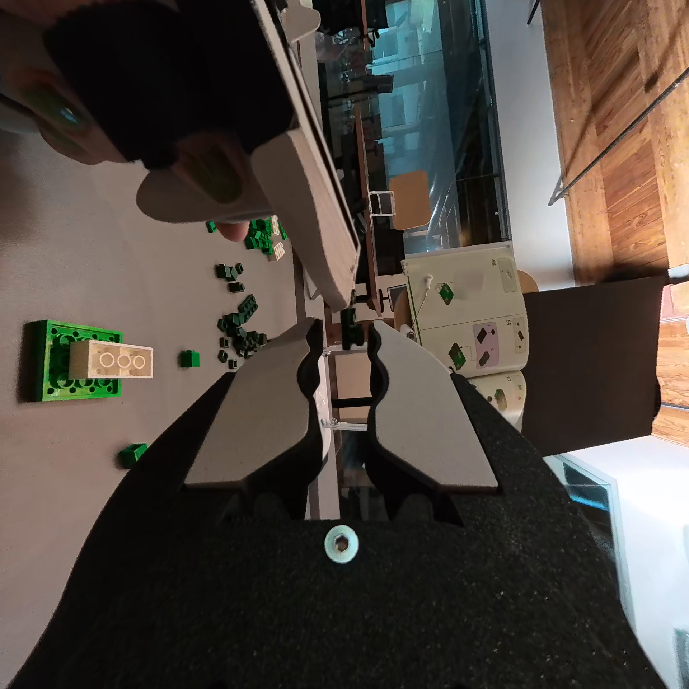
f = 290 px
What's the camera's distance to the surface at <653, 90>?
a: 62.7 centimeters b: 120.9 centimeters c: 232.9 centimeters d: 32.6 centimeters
c: 232.9 centimeters

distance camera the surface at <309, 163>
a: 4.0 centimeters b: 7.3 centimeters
b: 7.3 centimeters

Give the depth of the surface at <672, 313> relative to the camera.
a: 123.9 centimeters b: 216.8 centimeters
b: 216.8 centimeters

